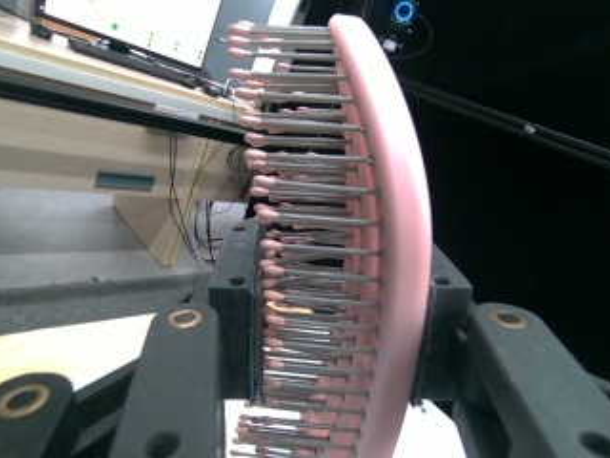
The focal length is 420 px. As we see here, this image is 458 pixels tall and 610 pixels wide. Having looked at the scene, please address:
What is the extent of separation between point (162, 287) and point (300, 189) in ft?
5.471

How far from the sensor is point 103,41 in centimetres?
144.4

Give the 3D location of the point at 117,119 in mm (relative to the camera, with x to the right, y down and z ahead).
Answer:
(-456, -266, 972)

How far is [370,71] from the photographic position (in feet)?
0.276

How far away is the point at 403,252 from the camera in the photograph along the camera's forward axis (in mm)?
78

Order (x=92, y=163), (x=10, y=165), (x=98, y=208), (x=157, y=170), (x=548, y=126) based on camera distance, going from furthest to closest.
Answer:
1. (x=98, y=208)
2. (x=157, y=170)
3. (x=92, y=163)
4. (x=10, y=165)
5. (x=548, y=126)

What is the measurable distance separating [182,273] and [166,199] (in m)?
0.327

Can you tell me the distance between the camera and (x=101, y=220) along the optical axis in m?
1.880

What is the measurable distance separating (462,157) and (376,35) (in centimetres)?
50.7

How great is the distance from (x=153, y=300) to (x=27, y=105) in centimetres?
77.9

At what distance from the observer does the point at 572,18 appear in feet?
3.527

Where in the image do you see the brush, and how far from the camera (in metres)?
[372, 237], 0.084 metres

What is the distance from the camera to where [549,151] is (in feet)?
3.534

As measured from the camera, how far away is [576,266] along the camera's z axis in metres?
1.054

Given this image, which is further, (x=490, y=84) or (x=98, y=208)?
(x=98, y=208)

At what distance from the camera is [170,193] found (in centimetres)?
159.9

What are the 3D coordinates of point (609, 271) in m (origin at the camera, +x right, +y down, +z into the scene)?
(0.708, 0.101, 1.011)

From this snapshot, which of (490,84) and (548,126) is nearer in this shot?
(548,126)
